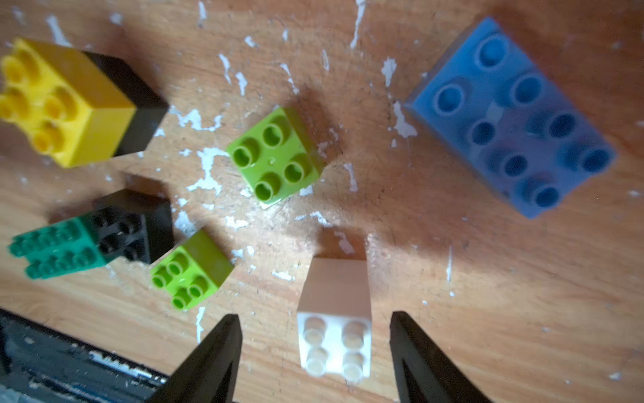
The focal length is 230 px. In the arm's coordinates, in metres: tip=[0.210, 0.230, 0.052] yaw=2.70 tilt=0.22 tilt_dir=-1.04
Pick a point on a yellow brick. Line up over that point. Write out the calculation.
Yellow brick: pixel (72, 112)
Spot straight below the gripper: (317, 320)
Error right in the image ≈ -0.094 m
Error up in the image ≈ 0.079 m
Image right, in the arm's axes = (cos(yaw), sin(yaw)) = (cos(2.70), sin(2.70)) = (-0.904, 0.427)
Image up, in the arm's axes = (-sin(yaw), cos(yaw)) = (-0.427, -0.904)
Move = error right × image right + error up × image up = -0.094 × (-0.904, 0.427) + 0.079 × (-0.427, -0.904) = (0.051, -0.112) m
Target = tip + move = (0.210, 0.230) + (0.051, -0.112) = (0.261, 0.118) m
Distance to move = √(0.051² + (-0.112)²) = 0.123 m
Lined up before the move (within 0.02 m)? 0.123 ≥ 0.02, so no
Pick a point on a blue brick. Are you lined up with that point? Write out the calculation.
Blue brick: pixel (486, 99)
Spot straight below the gripper: (317, 320)
Error right in the image ≈ 0.055 m
Error up in the image ≈ 0.083 m
Image right, in the arm's axes = (cos(yaw), sin(yaw)) = (cos(2.70), sin(2.70)) = (-0.904, 0.427)
Image up, in the arm's axes = (-sin(yaw), cos(yaw)) = (-0.427, -0.904)
Move = error right × image right + error up × image up = 0.055 × (-0.904, 0.427) + 0.083 × (-0.427, -0.904) = (-0.085, -0.052) m
Target = tip + move = (0.210, 0.230) + (-0.085, -0.052) = (0.125, 0.178) m
Distance to move = √((-0.085)² + (-0.052)²) = 0.100 m
Lined up (within 0.02 m)? 0.100 ≥ 0.02, so no
